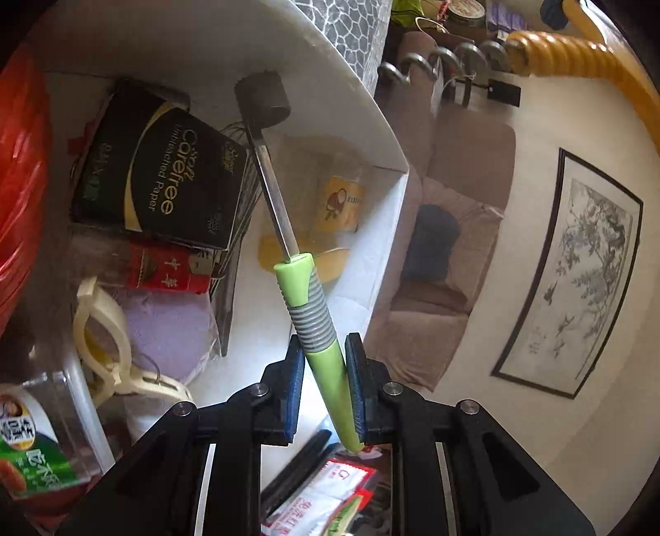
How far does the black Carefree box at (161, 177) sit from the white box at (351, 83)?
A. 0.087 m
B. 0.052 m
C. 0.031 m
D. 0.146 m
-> A
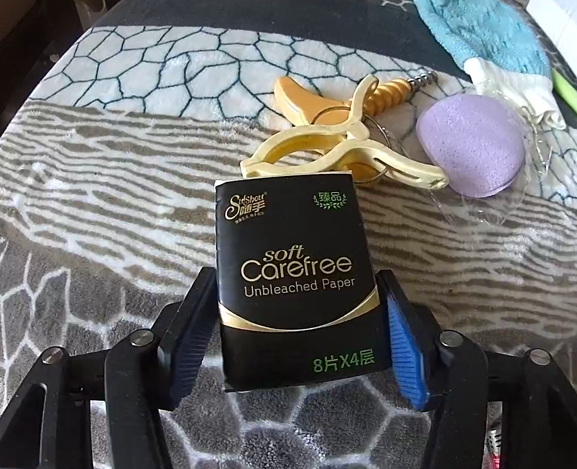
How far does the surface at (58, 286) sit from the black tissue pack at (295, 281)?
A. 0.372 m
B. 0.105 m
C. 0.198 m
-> B
